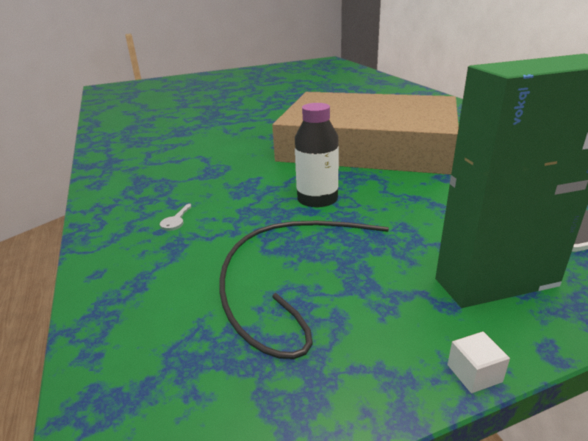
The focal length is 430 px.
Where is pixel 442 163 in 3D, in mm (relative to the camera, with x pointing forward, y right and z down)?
(556, 191, -73)

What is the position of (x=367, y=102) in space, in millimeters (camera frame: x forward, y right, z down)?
(668, 114, -182)

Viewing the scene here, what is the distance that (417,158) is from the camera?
56.2 cm

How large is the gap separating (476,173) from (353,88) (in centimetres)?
72.4

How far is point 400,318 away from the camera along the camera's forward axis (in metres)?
0.34

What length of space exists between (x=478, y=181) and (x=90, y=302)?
0.33m

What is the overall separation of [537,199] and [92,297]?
366 mm

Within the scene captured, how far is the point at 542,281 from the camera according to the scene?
1.160 ft

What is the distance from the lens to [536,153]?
0.29 metres

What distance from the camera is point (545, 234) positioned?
0.33 m

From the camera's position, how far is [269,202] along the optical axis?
0.52 metres

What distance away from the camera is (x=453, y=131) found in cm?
54.0

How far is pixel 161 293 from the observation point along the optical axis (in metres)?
0.38

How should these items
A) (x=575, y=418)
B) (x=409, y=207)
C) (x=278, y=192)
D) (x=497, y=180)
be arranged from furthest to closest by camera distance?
(x=575, y=418)
(x=278, y=192)
(x=409, y=207)
(x=497, y=180)

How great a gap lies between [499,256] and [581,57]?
0.481ft

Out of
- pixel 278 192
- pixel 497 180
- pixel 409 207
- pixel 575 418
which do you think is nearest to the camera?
pixel 497 180

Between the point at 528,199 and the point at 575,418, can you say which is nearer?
the point at 528,199

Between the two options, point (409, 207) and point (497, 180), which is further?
point (409, 207)

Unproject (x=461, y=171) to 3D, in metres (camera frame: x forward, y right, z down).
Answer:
(0.315, 0.122, -0.036)

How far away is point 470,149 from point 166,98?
80.9 centimetres

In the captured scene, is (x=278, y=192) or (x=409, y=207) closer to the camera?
(x=409, y=207)

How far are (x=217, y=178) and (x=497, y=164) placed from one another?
0.38m

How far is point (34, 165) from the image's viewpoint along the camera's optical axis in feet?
7.57
